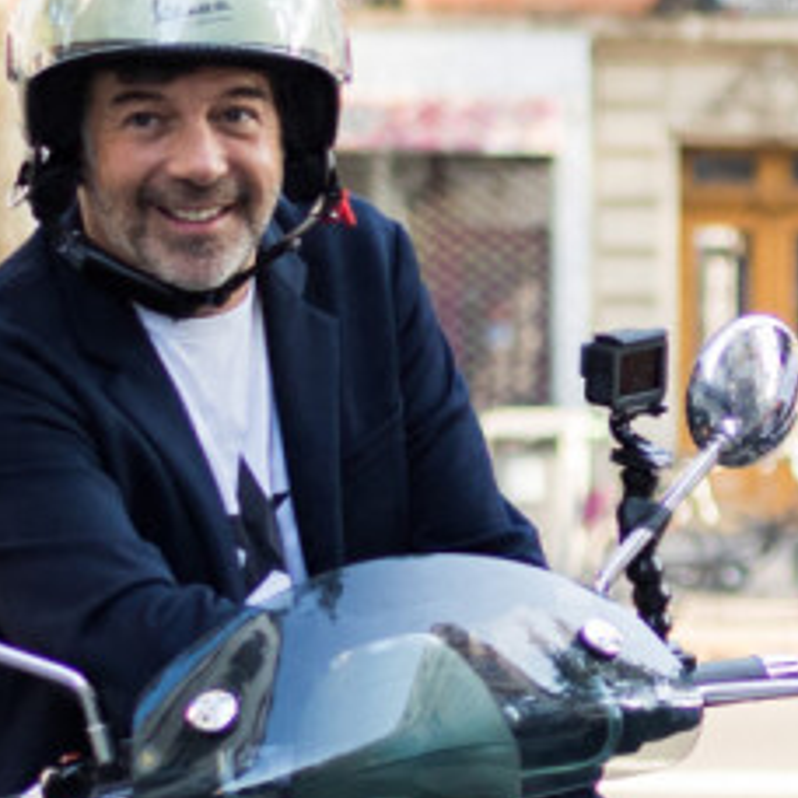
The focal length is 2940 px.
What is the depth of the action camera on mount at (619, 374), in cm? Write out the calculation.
Edges: (625, 329), (625, 420)
Physical size ≈ 8.0 cm
Size in the image = 420 − 329 = 91 px
Depth = focal length × physical size ÷ size in the image = 2940 × 8.0 ÷ 91 = 258.5 cm
